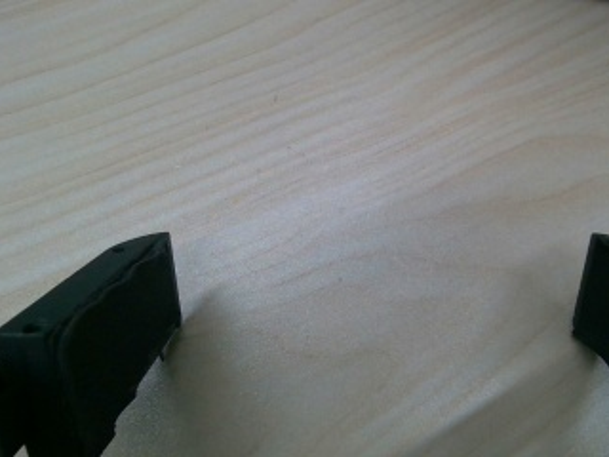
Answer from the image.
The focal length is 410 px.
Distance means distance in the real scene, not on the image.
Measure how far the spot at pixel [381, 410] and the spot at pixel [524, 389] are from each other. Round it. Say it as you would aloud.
Three centimetres.
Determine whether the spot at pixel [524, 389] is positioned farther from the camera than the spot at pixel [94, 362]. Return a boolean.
True
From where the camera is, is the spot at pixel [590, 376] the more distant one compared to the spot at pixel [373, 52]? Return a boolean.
False
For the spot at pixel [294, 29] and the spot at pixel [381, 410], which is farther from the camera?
The spot at pixel [294, 29].
